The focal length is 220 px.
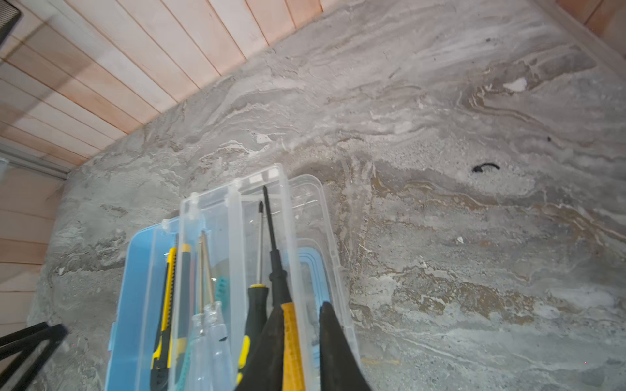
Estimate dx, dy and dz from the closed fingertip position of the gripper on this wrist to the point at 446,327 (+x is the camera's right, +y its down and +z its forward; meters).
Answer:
(0.151, 0.077, 0.125)

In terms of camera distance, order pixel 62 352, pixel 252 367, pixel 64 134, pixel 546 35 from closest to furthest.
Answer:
pixel 252 367
pixel 546 35
pixel 62 352
pixel 64 134

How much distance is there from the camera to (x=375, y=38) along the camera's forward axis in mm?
375

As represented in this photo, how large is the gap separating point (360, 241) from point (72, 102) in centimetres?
74.8

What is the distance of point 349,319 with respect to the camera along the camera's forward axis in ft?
0.84

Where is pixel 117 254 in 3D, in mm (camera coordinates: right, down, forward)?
(-382, 125, 463)

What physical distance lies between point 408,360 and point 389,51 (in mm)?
400

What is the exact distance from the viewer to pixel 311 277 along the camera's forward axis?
0.943 ft

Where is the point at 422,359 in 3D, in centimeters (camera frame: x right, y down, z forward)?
(12.5, 15.8, 21.9)

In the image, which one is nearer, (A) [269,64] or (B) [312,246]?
(B) [312,246]

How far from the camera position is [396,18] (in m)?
0.37

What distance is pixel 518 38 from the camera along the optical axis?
0.919 ft

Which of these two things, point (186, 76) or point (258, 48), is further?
point (186, 76)

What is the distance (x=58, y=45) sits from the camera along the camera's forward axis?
1.464ft

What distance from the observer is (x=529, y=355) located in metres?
0.19

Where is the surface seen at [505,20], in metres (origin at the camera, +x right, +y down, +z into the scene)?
(0.282, -0.217, 0.295)

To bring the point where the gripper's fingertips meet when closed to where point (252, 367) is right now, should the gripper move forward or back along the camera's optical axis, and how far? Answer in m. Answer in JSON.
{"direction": "back", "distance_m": 0.032}

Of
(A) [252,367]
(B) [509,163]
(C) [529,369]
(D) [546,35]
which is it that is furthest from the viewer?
(D) [546,35]

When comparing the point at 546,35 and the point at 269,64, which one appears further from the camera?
the point at 269,64

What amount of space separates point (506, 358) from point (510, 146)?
0.20 m

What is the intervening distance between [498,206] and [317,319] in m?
0.23

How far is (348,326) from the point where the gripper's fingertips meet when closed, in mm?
195

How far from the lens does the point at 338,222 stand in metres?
0.30

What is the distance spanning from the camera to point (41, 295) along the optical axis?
0.53m

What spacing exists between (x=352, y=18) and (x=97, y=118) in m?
0.68

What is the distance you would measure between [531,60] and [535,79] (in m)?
0.03

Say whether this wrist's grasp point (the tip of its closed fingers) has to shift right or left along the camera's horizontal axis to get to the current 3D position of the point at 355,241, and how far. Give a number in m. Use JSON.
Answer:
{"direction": "right", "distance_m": 0.075}
